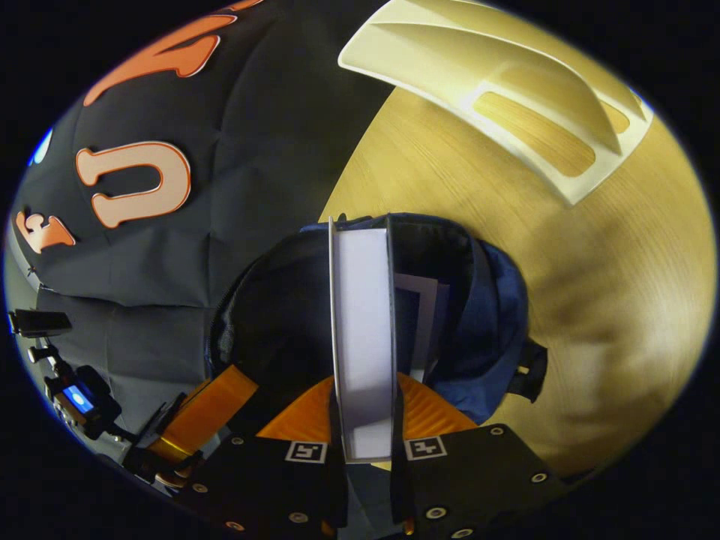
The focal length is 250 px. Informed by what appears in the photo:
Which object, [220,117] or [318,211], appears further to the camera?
[318,211]

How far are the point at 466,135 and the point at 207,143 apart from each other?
0.455 metres

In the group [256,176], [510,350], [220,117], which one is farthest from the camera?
[256,176]

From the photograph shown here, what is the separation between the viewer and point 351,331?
0.368ft

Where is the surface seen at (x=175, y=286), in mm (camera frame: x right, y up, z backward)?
(-577, -53, -595)

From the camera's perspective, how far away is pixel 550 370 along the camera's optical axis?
14.8cm

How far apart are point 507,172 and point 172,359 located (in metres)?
0.988

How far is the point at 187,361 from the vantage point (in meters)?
0.599

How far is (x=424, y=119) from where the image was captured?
310 millimetres

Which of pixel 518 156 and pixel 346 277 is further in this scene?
pixel 518 156

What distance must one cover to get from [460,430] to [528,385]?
15.4cm

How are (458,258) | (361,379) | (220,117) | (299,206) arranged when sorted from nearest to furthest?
(361,379), (458,258), (220,117), (299,206)

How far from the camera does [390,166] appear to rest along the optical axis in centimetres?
39.3

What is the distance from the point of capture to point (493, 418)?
188 mm

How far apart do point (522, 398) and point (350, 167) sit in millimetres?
587

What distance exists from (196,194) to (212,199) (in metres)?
0.045

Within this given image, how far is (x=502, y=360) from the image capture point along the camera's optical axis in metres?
0.174

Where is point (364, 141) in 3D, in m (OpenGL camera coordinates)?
(0.012, 0.330, -0.476)

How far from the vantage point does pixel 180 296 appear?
622mm

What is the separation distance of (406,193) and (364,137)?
9.99 inches

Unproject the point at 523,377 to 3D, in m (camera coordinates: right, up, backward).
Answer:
(0.153, -0.111, -0.164)

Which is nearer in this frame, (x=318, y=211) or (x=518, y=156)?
(x=518, y=156)

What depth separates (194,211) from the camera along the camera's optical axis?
1.587ft
